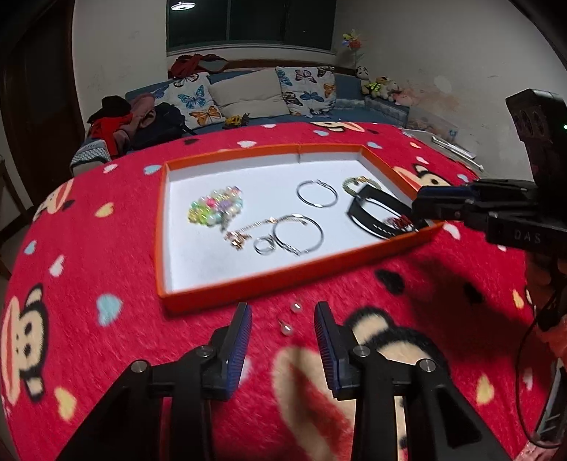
Operator: Find the depth of the spot at (467, 178). (in centimeters) Just the number.
Robot: 38.9
Operator: What's the straight distance from the spot at (160, 91) over to the spot at (297, 424) (centimeters)? Just the number.
Robot: 177.3
Operator: depth from camera for the spot at (334, 439)
(in centimeters) Just the number.
Robot: 9.2
Operator: Does the gap between the lens and the spot at (122, 220) exceed 30 centimetres?
Robot: no
Operator: Is the spot at (222, 72) nearer the camera than the spot at (229, 428) is?
Robot: no
